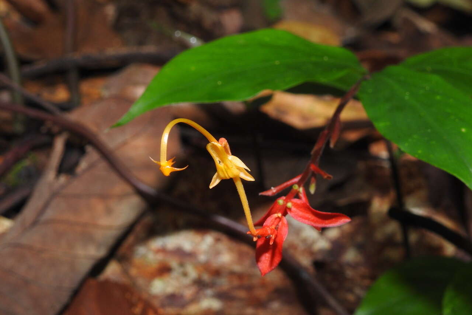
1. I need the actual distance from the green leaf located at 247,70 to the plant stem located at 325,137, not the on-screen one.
~3.3 centimetres
